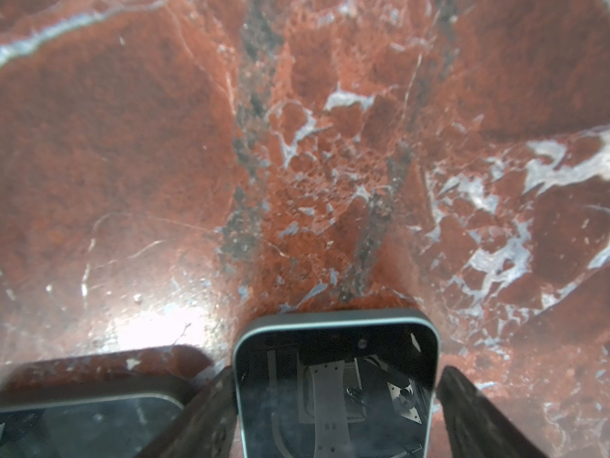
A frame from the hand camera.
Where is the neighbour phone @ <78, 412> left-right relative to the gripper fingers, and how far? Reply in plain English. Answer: That's 8.1 centimeters to the left.
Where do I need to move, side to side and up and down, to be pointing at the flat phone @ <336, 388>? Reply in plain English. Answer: I'd say 0.1 centimeters to the right and 0.1 centimeters down.
